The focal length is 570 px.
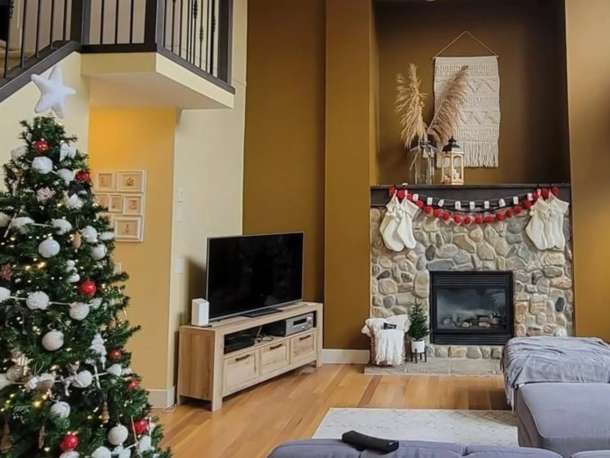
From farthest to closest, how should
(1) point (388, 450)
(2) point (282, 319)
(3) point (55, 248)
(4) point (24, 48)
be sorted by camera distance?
(2) point (282, 319) → (4) point (24, 48) → (3) point (55, 248) → (1) point (388, 450)

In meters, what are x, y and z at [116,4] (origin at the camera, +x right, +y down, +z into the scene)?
(-1.17, -1.47, 3.85)

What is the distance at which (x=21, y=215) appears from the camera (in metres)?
2.46

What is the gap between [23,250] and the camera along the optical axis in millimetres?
2445

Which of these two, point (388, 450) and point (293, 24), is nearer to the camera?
point (388, 450)

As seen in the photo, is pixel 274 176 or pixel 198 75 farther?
pixel 274 176

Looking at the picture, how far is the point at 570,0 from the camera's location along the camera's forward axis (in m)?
4.86

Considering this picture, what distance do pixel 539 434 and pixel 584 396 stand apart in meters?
0.44

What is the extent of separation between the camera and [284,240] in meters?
5.16

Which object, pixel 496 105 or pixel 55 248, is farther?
pixel 496 105

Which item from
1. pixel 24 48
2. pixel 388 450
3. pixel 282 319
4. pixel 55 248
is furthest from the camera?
pixel 282 319

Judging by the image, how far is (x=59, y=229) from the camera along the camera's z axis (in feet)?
8.16

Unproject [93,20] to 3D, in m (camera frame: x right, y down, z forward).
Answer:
(-1.52, -1.58, 4.50)

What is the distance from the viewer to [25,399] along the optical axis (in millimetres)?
2358

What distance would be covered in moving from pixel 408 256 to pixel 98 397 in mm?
3451

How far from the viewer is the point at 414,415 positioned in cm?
395

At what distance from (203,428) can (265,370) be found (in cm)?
88

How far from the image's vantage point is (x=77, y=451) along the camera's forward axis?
2427mm

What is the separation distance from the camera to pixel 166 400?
14.5ft

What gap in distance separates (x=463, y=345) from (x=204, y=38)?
3578mm

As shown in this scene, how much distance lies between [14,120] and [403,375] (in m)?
3.49

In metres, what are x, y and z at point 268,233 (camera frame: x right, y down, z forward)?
(-0.26, 0.01, 5.32)

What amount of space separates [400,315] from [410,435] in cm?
189
